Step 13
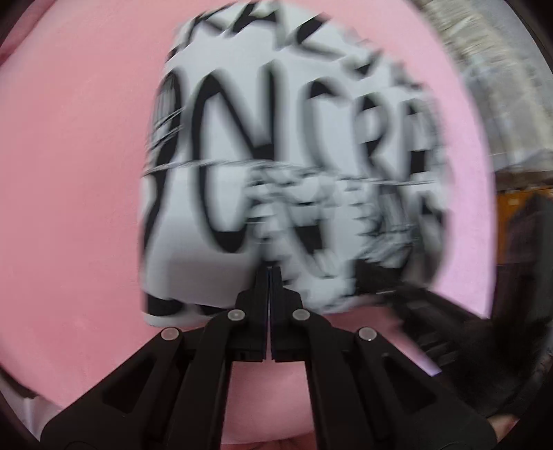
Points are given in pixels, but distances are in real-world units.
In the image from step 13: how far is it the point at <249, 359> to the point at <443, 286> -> 362 mm
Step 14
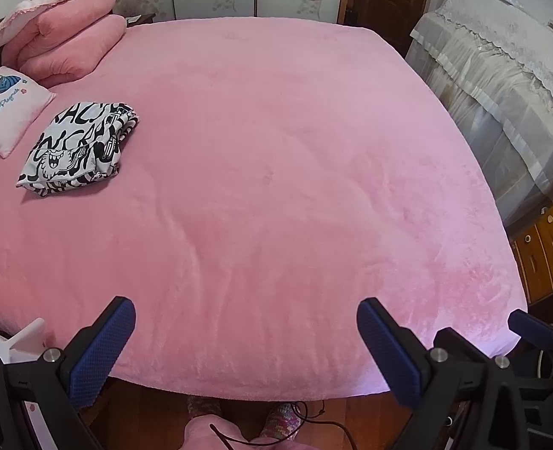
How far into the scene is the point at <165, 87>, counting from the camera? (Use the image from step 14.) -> 812 mm
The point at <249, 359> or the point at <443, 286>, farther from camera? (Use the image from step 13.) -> the point at <443, 286>
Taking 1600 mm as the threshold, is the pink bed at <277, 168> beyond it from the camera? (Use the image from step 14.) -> no
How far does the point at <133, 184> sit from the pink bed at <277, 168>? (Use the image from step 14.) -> 362 mm
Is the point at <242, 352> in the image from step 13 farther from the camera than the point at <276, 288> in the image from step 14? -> no
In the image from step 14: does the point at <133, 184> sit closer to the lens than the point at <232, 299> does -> no
